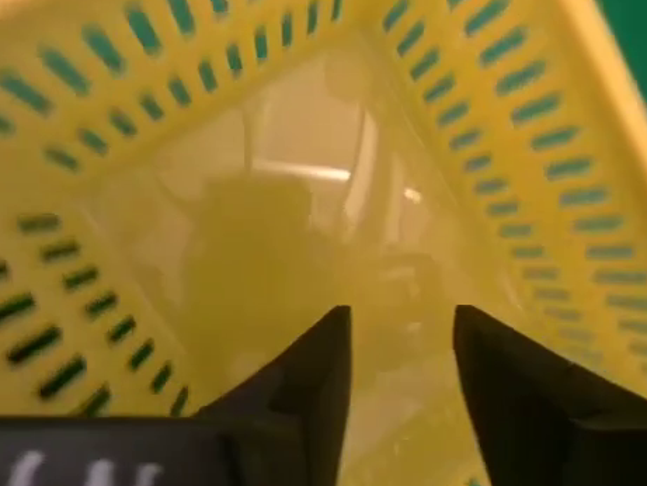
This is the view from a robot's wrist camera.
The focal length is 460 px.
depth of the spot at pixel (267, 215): 122 mm.
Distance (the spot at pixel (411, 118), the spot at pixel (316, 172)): 32 mm.
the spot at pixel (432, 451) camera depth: 133 mm.
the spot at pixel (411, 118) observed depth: 128 mm.
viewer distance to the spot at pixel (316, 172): 124 mm.
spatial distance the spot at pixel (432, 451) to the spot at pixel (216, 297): 78 mm.
